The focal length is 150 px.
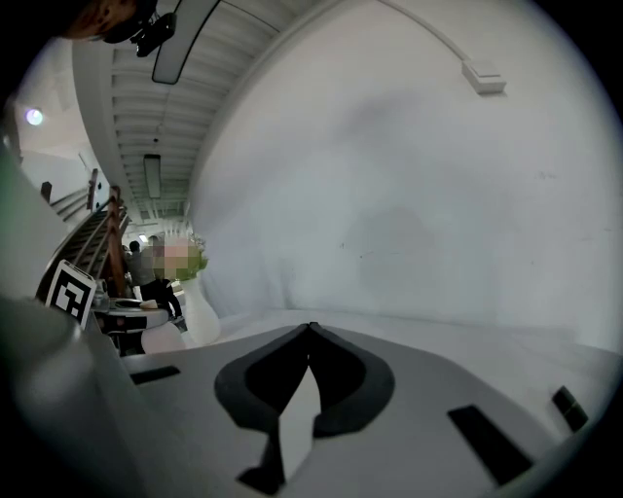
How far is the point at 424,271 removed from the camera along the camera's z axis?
0.295 m

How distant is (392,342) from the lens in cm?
26.3

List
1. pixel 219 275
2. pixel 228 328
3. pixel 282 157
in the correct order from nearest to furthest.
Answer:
pixel 228 328 < pixel 282 157 < pixel 219 275

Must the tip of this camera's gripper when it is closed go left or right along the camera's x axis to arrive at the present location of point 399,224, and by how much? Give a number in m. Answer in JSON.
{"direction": "right", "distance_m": 0.219}

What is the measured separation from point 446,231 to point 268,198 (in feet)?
2.091

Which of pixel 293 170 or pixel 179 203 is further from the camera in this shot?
pixel 179 203

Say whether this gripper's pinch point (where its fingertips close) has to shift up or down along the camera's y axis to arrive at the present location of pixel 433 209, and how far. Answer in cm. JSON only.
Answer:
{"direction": "up", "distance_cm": 14.5}

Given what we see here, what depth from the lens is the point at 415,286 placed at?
0.314 meters

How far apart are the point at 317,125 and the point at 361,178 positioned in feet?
0.835

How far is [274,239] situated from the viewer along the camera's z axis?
632 millimetres

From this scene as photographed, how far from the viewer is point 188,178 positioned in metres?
2.017

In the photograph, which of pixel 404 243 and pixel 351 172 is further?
pixel 351 172

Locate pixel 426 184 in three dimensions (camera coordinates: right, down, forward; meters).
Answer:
(0.258, -0.149, 0.263)

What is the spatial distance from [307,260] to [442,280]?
0.412 metres

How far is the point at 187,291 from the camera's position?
0.337 m

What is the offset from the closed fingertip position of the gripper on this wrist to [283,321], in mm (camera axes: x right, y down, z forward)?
(-86, 186, 358)

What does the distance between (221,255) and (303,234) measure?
96.7 centimetres

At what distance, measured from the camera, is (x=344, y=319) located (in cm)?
41.6

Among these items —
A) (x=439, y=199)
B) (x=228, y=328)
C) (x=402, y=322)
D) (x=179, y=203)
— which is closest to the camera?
(x=439, y=199)

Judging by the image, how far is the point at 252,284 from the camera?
843 millimetres

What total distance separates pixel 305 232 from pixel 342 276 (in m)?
0.199

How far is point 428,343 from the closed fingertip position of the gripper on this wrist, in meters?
0.314

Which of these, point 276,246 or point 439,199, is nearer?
point 439,199

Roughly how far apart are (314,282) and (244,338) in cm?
29.2

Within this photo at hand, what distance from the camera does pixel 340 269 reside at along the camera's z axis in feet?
1.473

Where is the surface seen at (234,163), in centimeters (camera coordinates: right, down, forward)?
(-49.5, -55.9, 79.9)

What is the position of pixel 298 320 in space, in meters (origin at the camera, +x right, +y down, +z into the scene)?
(-0.043, 0.229, 0.455)
